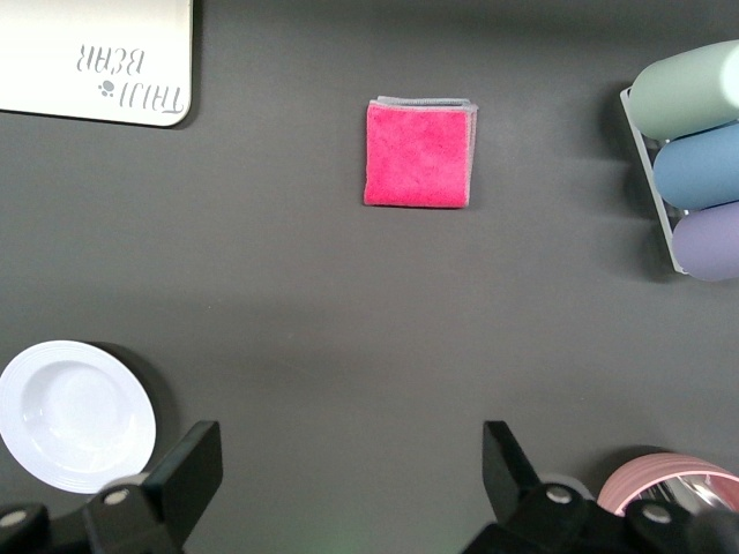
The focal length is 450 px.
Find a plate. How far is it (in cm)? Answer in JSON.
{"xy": [77, 426], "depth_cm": 61.8}
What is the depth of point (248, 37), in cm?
51.2
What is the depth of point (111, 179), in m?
0.56
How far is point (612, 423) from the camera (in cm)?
56.6
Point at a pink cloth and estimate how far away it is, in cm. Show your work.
Position in the image: (419, 144)
Opposite edges: (367, 151), (472, 155)
Size in the image = sqrt((472 - 367)**2 + (155 - 151)**2) = 105 px
Physical size ~ 11.9 cm
Distance from the camera = focal length * physical size / size in the image = 450 * 11.9 / 105 = 51.0 cm
